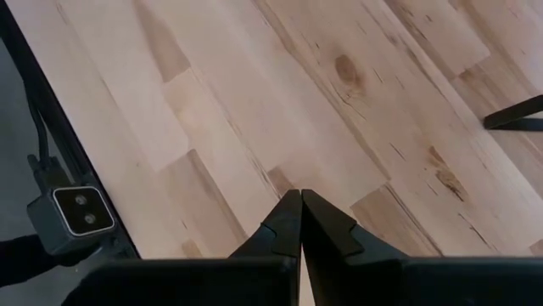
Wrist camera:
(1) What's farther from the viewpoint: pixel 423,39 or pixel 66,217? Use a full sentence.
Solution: Comparing pixel 66,217 and pixel 423,39, the more distant object is pixel 423,39.
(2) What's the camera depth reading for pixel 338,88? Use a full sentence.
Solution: From where the picture was taken, pixel 338,88 is about 0.248 m away.
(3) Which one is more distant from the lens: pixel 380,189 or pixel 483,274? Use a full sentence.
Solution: Between pixel 380,189 and pixel 483,274, the one lying at greater depth is pixel 380,189.
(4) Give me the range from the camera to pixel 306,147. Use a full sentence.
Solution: The estimated depth of pixel 306,147 from the camera is 0.246 m.
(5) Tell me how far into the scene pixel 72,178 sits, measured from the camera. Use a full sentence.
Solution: Pixel 72,178 has a depth from the camera of 0.261 m.
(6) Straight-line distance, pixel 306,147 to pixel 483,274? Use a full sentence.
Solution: As the crow flies, pixel 306,147 to pixel 483,274 is 0.212 m.
